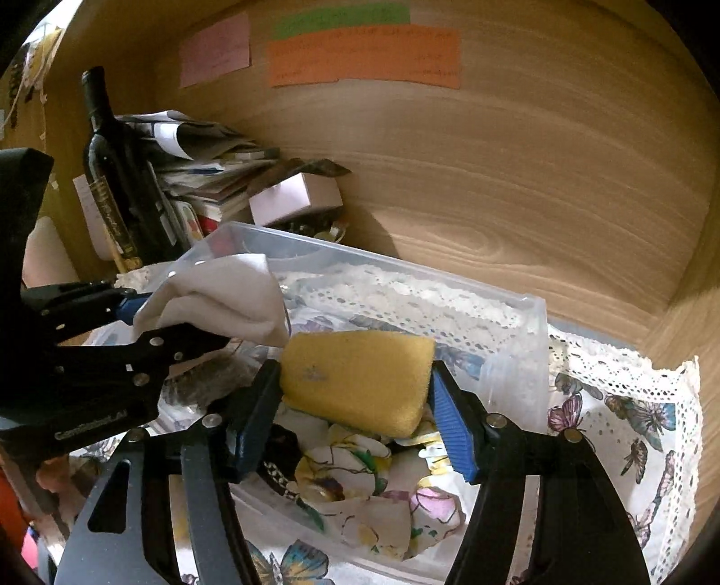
Input: Checking: how far is the point at [298, 87] from my camera right now (inches)? Answer in JSON.
Output: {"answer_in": 9}
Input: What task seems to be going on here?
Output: Grippers seem to be moving soft items into or out of a plastic container.
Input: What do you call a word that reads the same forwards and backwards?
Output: A word that reads the same forwards and backwards is called a palindrome.
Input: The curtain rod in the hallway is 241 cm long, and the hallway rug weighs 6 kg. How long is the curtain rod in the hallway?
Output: The curtain rod in the hallway is 241 cm long.
Input: Range to the bin @ [517, 315] (inches)? Answer in JSON.
Output: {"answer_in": 6}
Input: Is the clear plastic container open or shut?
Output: Open
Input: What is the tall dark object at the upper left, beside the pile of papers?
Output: It is a dark glass bottle.
